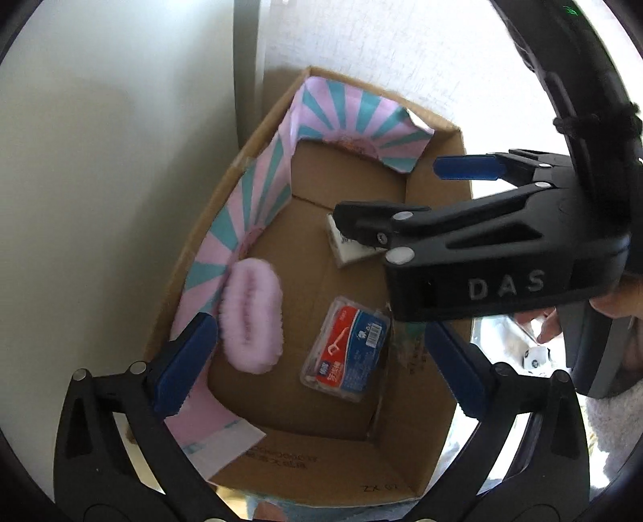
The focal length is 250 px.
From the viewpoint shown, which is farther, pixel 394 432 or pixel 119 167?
pixel 394 432

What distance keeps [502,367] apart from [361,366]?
13.2 cm

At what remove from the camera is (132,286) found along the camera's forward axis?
138mm

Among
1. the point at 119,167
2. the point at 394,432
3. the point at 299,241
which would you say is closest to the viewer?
the point at 119,167

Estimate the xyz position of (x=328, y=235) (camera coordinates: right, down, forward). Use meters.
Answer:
(0.006, -0.017, 0.230)

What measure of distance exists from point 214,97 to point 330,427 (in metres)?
0.279

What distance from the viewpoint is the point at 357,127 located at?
23.1 cm

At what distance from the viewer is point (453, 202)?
18.0cm

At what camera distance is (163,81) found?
0.304 ft

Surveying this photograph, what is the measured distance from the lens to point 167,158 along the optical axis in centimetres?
13.4

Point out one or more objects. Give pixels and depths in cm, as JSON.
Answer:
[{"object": "cardboard box", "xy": [458, 135], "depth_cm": 20.1}]

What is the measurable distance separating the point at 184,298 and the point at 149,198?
7.2 cm

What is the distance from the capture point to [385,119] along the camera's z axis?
0.692 feet

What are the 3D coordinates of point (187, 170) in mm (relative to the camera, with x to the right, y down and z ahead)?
(-104, -64, 164)

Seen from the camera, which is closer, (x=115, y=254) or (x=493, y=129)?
(x=115, y=254)

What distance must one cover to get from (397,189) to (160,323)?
25.5 centimetres

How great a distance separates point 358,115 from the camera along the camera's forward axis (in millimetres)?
217

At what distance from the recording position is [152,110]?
0.098 m
